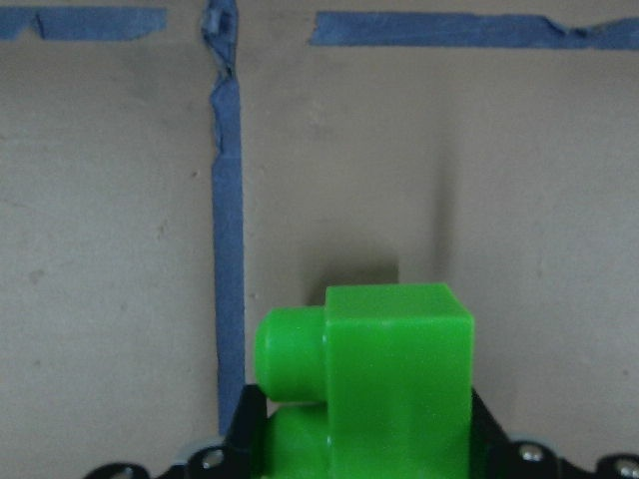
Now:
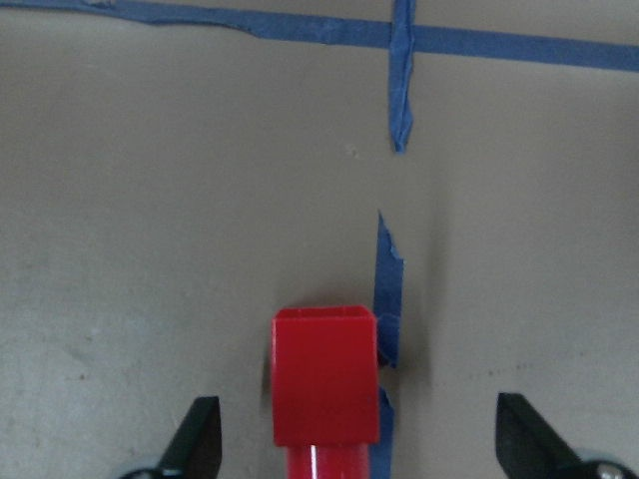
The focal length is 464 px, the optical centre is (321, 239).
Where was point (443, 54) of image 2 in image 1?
out of view
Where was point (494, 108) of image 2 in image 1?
out of view
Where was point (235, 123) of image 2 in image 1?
out of view
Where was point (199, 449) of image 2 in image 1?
on the gripper
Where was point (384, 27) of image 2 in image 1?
out of view
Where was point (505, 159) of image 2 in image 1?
out of view
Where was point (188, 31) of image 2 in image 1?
out of view
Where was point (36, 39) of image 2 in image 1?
out of view
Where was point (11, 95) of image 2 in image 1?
out of view
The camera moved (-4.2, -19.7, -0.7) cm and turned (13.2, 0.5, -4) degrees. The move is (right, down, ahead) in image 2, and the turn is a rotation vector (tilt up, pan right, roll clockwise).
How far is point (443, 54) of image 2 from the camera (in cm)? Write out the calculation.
In image 1: out of view, so can't triangulate
Depth by eye ≈ 17.2 cm
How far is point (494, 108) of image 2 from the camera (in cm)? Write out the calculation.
In image 1: out of view, so can't triangulate
Depth by eye ≈ 17.1 cm
